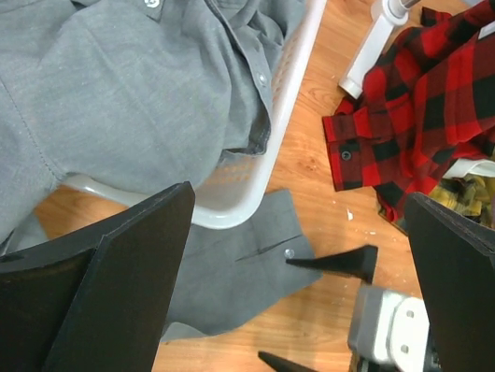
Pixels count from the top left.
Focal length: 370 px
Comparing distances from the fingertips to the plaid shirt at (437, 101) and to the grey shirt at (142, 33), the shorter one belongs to the grey shirt.
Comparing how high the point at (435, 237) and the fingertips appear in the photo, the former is lower.
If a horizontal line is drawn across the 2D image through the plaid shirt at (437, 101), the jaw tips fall below it.
